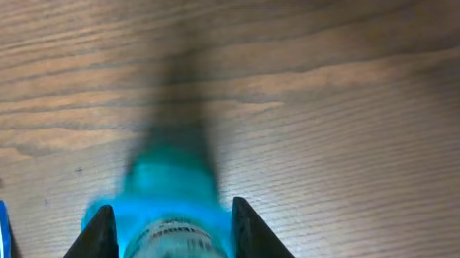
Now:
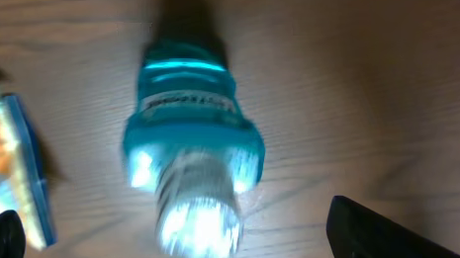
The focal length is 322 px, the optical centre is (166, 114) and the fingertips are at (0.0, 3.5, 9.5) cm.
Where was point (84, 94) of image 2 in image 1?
[73, 205]
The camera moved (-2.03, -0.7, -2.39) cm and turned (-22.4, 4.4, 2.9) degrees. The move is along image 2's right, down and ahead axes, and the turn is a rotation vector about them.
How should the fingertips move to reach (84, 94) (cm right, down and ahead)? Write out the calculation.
Same point in image 1: (73, 205)
Lens distortion: small
Without the rotation = (73, 205) rotated by (22.4, -4.4, -2.9) degrees = (51, 82)
Shift in x = 51 - 84 = -33 px
Pixels from centre = 51 - 166 = -115 px
Depth = (focal length · move right - pixels from centre · move ahead) / shift = (322 · (-2.03) - (-115) · (-2.39)) / (-33) = (-653.66 - 274.85) / (-33) = -928.51 / (-33) = 28.1 cm
Right of the camera = (x - centre x) · depth / focal length = (84 - 166) · 28.1 / 322 = -7.2 cm
Down from the camera = (y - centre y) · depth / focal length = (94 - 114) · 28.1 / 322 = -1.7 cm
Offset = (right, down, depth) - fingertips = (-7.2, -1.7, 28.1) - (0.0, 3.5, 9.5) = (-7.2, -5.2, 18.6) cm
Would the fingertips close on that exact spot? no
